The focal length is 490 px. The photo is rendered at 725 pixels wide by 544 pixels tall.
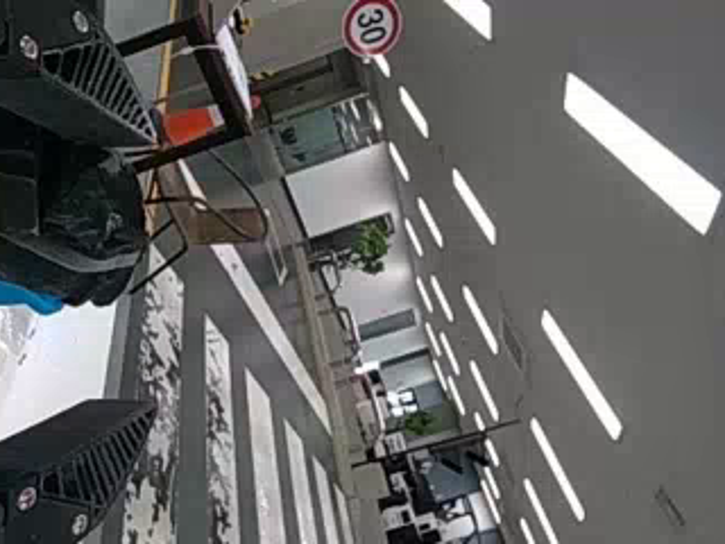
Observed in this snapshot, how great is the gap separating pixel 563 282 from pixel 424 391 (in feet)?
20.600

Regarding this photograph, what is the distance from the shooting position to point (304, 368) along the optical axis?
6.555m

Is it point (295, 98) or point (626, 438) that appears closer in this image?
point (626, 438)

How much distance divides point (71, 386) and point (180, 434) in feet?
6.832

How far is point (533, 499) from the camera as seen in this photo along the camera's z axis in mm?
7665

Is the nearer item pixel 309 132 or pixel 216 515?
pixel 216 515

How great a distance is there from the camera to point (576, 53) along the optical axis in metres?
3.120

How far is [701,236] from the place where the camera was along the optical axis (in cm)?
252.3

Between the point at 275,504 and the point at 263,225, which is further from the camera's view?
the point at 275,504

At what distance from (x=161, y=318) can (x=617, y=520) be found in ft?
14.992

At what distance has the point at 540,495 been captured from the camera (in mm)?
7187

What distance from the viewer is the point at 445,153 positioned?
21.803 feet

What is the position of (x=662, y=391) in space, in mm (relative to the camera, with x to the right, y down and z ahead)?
(1940, 773, 3301)

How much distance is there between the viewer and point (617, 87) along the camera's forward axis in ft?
9.278

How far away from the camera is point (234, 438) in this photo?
3.180 metres

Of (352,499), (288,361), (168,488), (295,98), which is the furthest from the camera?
(295,98)

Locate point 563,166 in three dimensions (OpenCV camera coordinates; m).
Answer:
(1.487, -0.787, 3.752)

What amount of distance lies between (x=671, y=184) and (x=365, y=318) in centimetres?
766.8

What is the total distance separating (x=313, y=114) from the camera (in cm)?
938.7

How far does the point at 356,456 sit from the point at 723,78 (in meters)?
6.284

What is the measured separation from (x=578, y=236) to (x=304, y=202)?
21.355 ft

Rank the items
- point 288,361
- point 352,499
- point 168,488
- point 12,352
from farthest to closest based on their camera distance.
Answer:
1. point 352,499
2. point 288,361
3. point 168,488
4. point 12,352

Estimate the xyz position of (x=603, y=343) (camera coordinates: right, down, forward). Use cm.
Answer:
(187.1, 55.7, 394.4)
